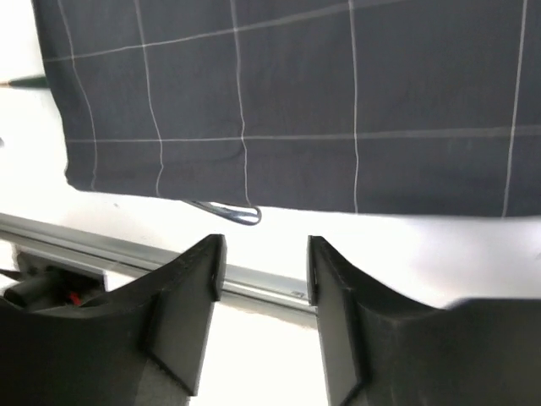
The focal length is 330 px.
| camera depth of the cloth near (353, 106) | 24.9 cm |
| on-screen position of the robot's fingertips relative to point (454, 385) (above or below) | above |
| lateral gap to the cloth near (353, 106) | 6.2 cm right |
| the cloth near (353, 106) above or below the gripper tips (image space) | above |
